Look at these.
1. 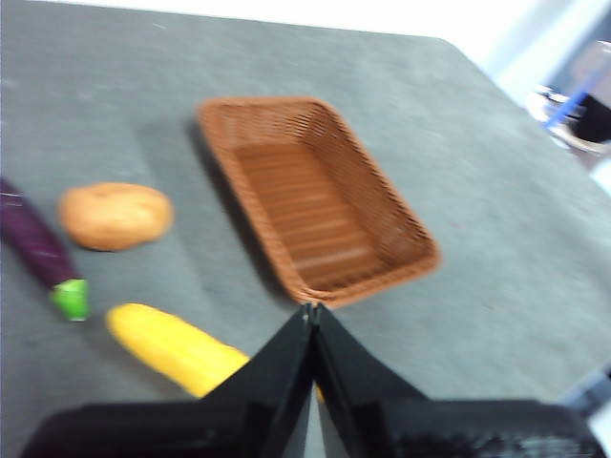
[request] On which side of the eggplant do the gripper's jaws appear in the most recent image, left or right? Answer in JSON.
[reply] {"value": "right"}
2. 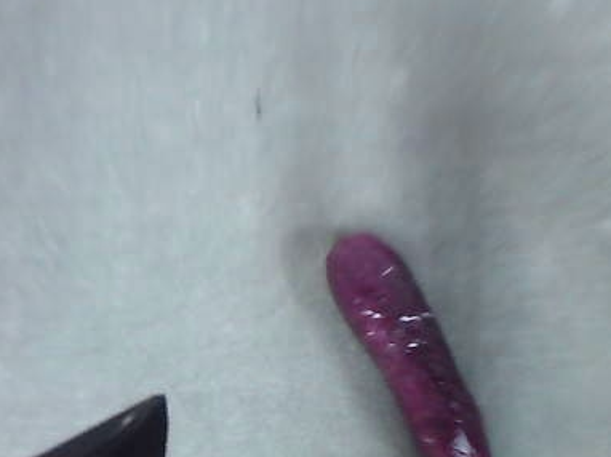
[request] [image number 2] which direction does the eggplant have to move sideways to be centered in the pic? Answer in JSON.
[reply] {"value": "left"}
